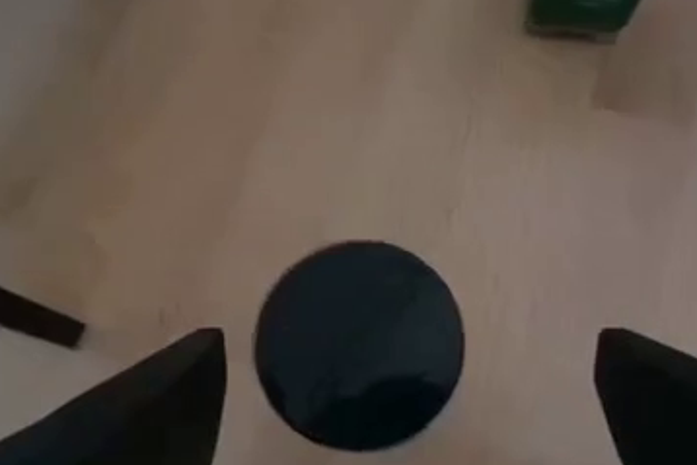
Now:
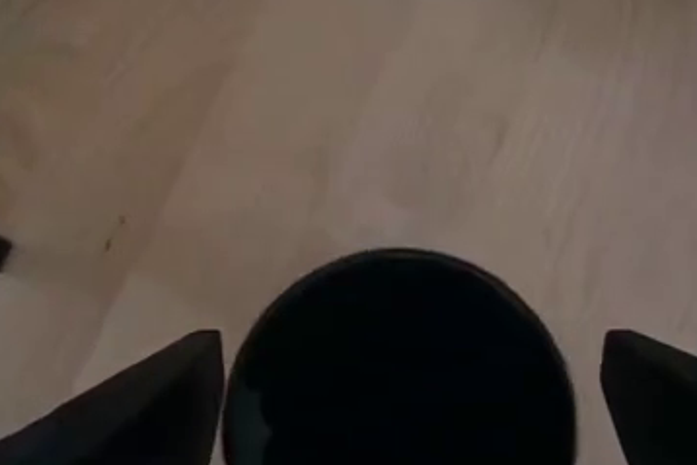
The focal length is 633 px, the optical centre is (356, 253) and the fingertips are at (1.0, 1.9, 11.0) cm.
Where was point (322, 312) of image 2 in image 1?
[311, 292]
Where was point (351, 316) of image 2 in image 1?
[328, 292]
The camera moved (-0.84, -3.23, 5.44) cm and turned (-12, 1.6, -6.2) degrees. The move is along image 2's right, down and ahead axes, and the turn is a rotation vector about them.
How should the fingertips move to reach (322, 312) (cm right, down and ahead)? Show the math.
In image 1: (311, 292)
Lens distortion: small
With the camera's turn undone = (311, 292) rotated by (12, -1.6, 6.2) degrees = (296, 153)
Parallax in y = 153 - 312 = -159 px
Pixels from centre = 153 - 253 = -100 px
Depth = (focal length · move down - pixels from centre · move ahead) / parallax = (633 · (-3.23) - (-100) · 5.44) / (-159) = (-2044.59 - (-544)) / (-159) = -1500.59 / (-159) = 9.4 cm
Right of the camera = (x - centre x) · depth / focal length = (322 - 356) · 9.4 / 633 = -0.5 cm
Down from the camera = (y - centre y) · depth / focal length = (312 - 253) · 9.4 / 633 = 0.9 cm
From the fingertips = (right, down, depth) - fingertips = (-0.5, 0.9, 9.4) - (1.0, 1.9, 11.0) = (-1.5, -1.0, -1.6) cm
If I closed now, would that point be between the fingertips? maybe
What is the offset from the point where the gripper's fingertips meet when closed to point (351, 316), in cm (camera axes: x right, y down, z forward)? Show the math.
In image 1: (328, 292)
Lens distortion: small
With the camera's turn undone = (328, 292) rotated by (12, -1.6, 6.2) degrees = (313, 155)
Parallax in y = 155 - 316 = -161 px
Pixels from centre = 155 - 253 = -98 px
Depth = (focal length · move down - pixels from centre · move ahead) / parallax = (633 · (-3.23) - (-98) · 5.44) / (-161) = (-2044.59 - (-533.12)) / (-161) = -1511.47 / (-161) = 9.4 cm
Right of the camera = (x - centre x) · depth / focal length = (351 - 356) · 9.4 / 633 = -0.1 cm
Down from the camera = (y - centre y) · depth / focal length = (316 - 253) · 9.4 / 633 = 0.9 cm
From the fingertips = (right, down, depth) - fingertips = (-0.1, 0.9, 9.4) - (1.0, 1.9, 11.0) = (-1.1, -1.0, -1.6) cm
If I closed now, would that point be between the fingertips? maybe
